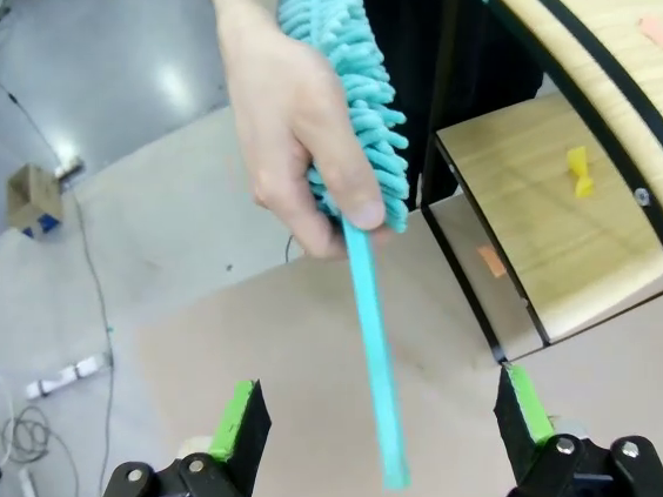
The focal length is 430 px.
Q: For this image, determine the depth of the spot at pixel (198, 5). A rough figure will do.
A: 79in
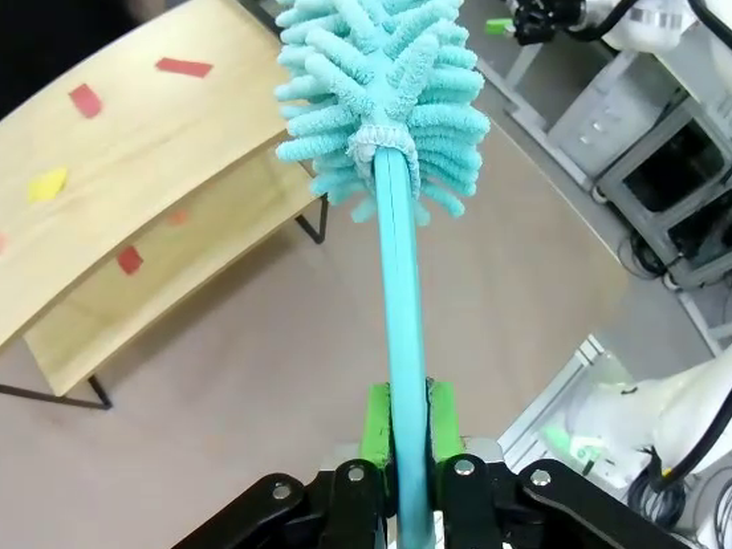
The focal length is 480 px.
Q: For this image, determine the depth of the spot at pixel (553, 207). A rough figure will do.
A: 32in
